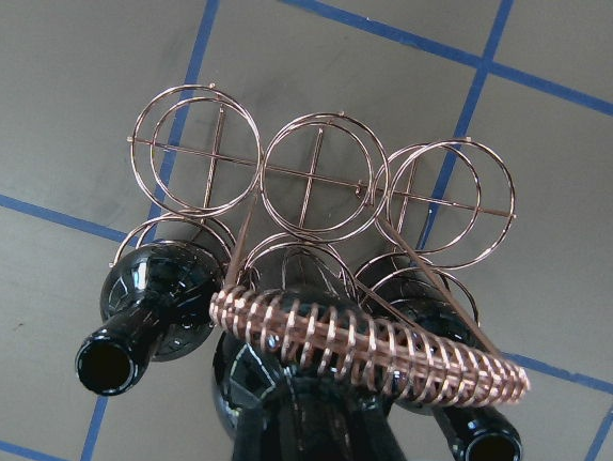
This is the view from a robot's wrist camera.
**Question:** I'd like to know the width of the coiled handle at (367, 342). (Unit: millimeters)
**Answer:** 20 millimeters

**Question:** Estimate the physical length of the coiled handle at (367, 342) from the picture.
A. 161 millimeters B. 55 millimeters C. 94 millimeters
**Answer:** C

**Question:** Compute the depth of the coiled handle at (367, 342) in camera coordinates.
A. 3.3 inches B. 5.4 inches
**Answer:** B

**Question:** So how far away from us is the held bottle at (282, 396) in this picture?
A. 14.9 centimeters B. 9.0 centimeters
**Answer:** A

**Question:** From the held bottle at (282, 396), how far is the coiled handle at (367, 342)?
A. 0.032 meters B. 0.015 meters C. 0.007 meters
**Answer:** A

